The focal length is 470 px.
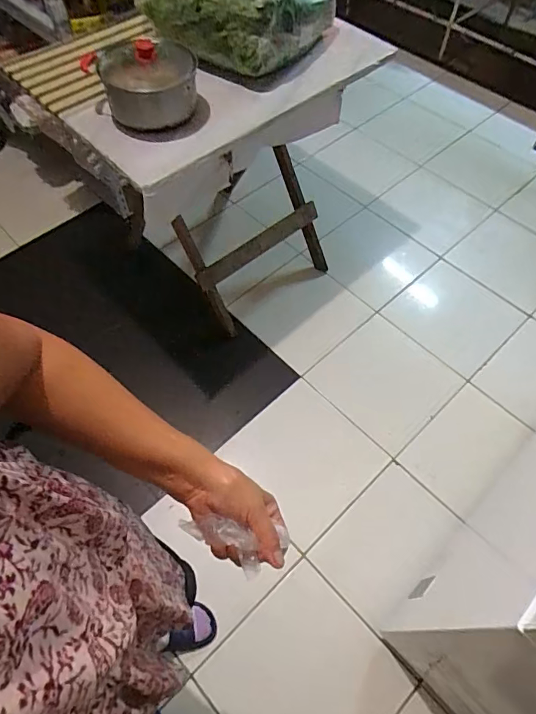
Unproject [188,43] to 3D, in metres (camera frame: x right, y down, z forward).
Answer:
(-0.181, -0.712, 1.057)

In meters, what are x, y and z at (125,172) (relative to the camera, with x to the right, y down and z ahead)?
(-0.294, -0.380, 0.958)

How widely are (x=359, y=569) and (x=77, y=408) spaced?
1.047 metres

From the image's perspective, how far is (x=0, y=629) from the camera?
241 millimetres

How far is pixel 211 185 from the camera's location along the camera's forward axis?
1.060 meters

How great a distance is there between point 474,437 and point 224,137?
3.521 feet

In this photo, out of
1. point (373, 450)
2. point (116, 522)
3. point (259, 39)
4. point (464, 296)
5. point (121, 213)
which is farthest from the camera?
point (121, 213)

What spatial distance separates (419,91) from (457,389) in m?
1.448

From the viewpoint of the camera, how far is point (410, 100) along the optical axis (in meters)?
2.119

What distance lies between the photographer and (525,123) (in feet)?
7.216

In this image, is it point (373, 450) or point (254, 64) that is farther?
point (373, 450)

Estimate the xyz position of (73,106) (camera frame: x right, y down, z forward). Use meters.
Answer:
(-0.442, -0.569, 1.057)

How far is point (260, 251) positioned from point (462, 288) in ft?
2.419

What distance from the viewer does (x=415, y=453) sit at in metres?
1.388

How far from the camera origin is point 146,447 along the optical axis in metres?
0.457

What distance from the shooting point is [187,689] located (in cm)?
109.4

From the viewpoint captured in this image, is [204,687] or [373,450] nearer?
[204,687]

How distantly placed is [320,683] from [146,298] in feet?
4.182

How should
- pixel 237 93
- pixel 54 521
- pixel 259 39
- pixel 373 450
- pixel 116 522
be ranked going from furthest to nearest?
pixel 373 450
pixel 237 93
pixel 259 39
pixel 116 522
pixel 54 521

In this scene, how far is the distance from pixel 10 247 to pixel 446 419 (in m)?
1.736

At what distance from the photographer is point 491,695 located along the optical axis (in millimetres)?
1006

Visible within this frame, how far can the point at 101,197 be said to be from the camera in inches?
72.77

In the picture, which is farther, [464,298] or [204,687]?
[464,298]
